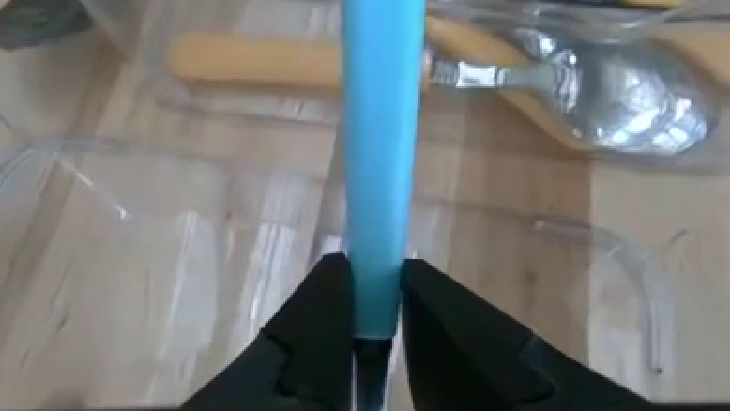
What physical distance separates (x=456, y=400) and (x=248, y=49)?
0.533 feet

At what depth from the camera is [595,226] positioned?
199 millimetres

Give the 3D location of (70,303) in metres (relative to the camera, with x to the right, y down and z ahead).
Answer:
(-0.095, 0.031, 0.191)

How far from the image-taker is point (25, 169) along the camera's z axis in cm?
20.9

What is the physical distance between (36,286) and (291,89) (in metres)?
0.109

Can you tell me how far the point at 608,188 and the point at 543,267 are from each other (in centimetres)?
3.6

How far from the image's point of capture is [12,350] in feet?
0.609

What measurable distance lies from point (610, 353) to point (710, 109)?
0.310 feet

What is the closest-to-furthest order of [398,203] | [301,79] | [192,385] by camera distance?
[398,203] → [192,385] → [301,79]

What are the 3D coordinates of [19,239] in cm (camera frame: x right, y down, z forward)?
(-11.7, 1.1, 19.9)

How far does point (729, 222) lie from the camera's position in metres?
0.199

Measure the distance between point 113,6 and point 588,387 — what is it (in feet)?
0.762

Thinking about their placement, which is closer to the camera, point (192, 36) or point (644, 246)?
point (644, 246)

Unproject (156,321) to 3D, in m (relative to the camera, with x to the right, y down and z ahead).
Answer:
(-0.066, 0.036, 0.188)

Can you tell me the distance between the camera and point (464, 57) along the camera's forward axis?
211 mm

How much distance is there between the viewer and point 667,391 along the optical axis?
0.181 m

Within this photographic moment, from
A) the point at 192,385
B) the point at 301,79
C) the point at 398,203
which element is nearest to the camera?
the point at 398,203

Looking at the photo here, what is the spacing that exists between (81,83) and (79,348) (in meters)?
0.099

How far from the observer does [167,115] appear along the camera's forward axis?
216 mm

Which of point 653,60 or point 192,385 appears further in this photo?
point 653,60

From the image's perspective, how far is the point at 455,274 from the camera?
0.194 metres

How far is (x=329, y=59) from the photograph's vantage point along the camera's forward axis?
20.6 centimetres

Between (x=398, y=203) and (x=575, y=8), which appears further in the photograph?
(x=575, y=8)
